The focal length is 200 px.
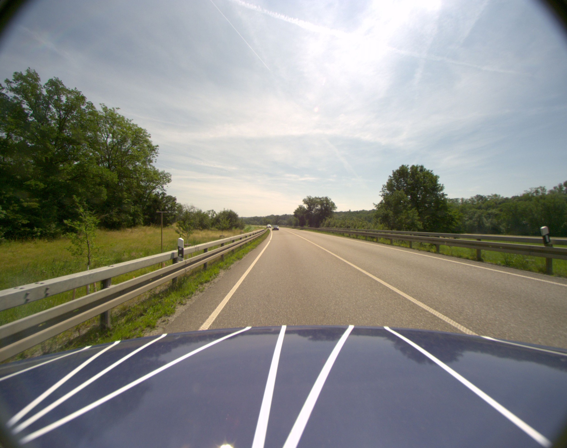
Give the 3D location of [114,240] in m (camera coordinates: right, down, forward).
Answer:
(-23.20, 1.96, 27.07)

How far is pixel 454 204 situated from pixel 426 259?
153ft

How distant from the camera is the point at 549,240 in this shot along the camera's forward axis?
5.66m

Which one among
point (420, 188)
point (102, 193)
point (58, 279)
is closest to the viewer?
point (58, 279)

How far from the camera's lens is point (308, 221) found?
64036 millimetres

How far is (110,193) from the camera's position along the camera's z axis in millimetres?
34982

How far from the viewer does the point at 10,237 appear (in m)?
20.8

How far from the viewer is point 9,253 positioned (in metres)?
18.5

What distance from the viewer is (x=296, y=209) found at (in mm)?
70062

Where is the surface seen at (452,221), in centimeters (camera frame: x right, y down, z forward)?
(3786, -112, 4493)

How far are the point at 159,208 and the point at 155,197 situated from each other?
372 cm

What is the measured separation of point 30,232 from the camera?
867 inches

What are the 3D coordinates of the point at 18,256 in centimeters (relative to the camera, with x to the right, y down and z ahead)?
(-2279, 263, 1707)

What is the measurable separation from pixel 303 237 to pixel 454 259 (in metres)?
16.8

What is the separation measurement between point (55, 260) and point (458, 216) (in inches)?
2628

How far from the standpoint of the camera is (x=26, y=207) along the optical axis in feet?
70.5

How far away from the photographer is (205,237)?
38.2 meters

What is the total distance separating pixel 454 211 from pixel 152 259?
2398 inches

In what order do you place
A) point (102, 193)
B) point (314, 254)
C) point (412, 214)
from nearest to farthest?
1. point (314, 254)
2. point (102, 193)
3. point (412, 214)

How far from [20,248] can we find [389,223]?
4625 centimetres

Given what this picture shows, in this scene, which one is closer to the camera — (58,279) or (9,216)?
(58,279)

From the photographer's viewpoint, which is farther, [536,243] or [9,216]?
[9,216]

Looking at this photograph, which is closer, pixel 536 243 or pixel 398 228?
pixel 536 243
